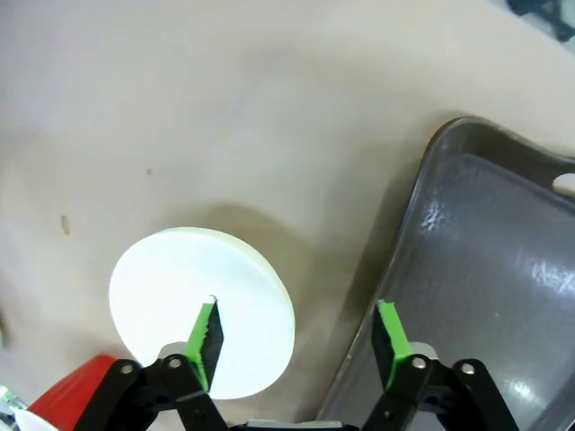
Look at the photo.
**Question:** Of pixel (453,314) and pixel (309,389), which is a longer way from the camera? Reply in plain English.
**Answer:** Comparing pixel (309,389) and pixel (453,314), the more distant object is pixel (309,389).

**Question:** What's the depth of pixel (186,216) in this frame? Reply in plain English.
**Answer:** Relative to the camera, pixel (186,216) sits at a depth of 8.3 inches.

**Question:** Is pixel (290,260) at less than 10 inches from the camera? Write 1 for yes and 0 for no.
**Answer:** 1

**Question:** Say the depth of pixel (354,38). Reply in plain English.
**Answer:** The range from the camera to pixel (354,38) is 6.1 inches.

